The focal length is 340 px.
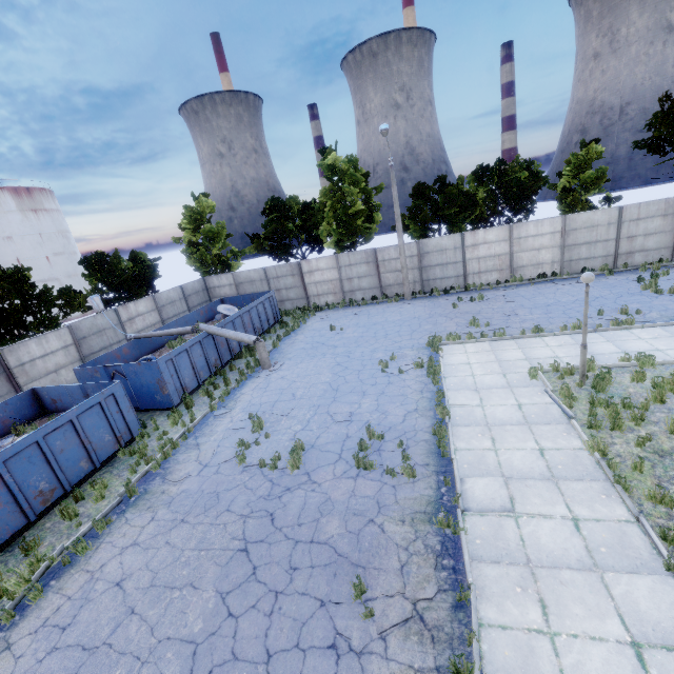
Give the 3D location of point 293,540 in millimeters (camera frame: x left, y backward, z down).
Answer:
(923, -7113, 4301)

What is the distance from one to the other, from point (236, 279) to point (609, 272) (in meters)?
25.1

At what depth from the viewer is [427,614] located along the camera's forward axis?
17.6 feet

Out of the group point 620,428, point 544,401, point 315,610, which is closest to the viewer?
point 315,610

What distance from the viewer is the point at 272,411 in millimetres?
12352

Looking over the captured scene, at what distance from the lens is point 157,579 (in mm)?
6863

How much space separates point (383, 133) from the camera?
18.3 meters

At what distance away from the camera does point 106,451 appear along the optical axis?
11086mm

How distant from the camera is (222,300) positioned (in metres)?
25.0

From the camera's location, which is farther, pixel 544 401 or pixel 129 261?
pixel 129 261

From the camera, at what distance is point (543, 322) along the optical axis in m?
15.3

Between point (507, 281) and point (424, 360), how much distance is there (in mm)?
12133

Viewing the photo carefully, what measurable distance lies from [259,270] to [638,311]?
22.6 metres

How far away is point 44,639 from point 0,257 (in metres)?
52.2

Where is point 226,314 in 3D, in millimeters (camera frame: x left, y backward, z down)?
(7343, -22484, -1511)

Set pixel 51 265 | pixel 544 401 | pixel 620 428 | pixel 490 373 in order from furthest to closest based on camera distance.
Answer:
pixel 51 265 → pixel 490 373 → pixel 544 401 → pixel 620 428

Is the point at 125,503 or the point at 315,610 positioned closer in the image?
the point at 315,610

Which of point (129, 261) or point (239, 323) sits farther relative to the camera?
point (129, 261)

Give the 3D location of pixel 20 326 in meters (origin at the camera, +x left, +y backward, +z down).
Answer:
(14.85, -15.81, -0.47)

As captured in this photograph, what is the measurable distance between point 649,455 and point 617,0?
358 feet

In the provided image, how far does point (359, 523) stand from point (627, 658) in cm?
434

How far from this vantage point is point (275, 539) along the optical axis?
7.22 m

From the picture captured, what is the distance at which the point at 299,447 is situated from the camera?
9.83 meters
